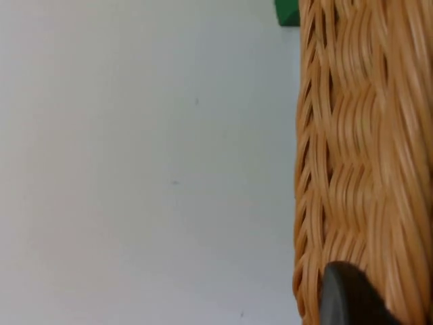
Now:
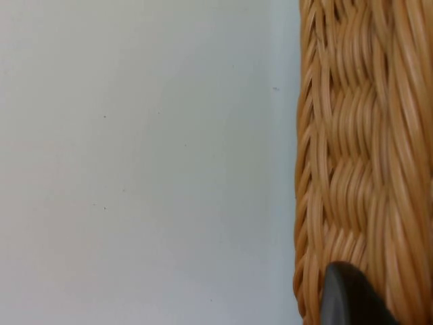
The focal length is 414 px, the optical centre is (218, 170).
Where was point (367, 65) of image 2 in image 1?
moved
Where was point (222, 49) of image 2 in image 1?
[102, 151]
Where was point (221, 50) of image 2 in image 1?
[100, 153]
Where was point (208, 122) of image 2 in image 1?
[92, 238]
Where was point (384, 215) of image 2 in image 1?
moved
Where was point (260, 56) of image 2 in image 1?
[151, 144]
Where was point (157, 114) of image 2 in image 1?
[28, 248]
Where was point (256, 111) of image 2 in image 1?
[153, 207]
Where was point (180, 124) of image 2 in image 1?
[57, 250]
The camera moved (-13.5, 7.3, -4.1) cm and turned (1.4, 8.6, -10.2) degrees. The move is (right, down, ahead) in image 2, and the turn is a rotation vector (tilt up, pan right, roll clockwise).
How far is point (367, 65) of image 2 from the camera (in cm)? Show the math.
In image 1: it moved, so can't triangulate
Estimated depth ≈ 13.0 cm
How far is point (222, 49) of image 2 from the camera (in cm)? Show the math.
In image 1: (102, 151)
Lens distortion: small
Without the rotation = (102, 151) rotated by (-1.4, -8.6, 10.2) degrees = (37, 133)
Shift in x = 37 − 222 = -185 px
Pixels from centre = 37 − 218 = -181 px
Depth = (focal length × move right − pixels from centre × move ahead) ÷ shift = (414 × (-13.5) − (-181) × (-4.1)) ÷ (-185) = (-5589 − 742.1) ÷ (-185) = -6331.1 ÷ (-185) = 34.2 cm
